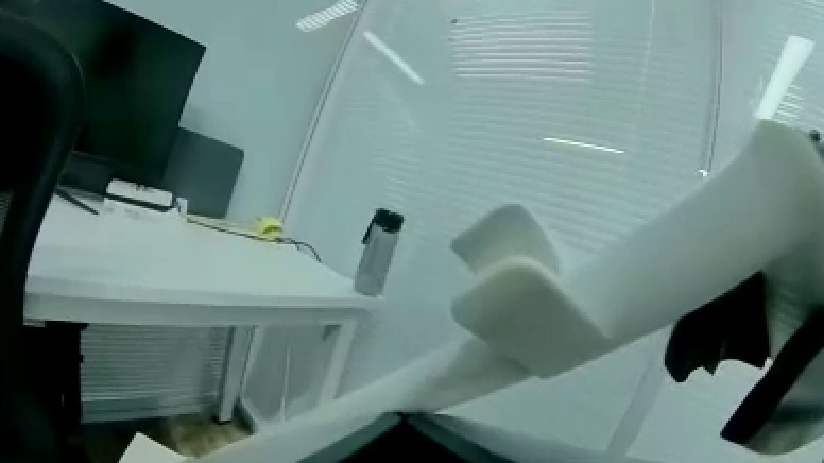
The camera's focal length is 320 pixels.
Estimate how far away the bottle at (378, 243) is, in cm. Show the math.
Real size ≈ 20.4 cm
Endpoints: (363, 294), (389, 211)
Apparent size = sqrt((389 - 363)^2 + (294 - 211)^2) = 87 px
Depth = focal length * real size / apparent size = 320 * 20.4 / 87 = 75.0 cm
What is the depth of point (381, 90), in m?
0.981
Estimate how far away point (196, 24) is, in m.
0.718
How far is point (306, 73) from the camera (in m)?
1.045
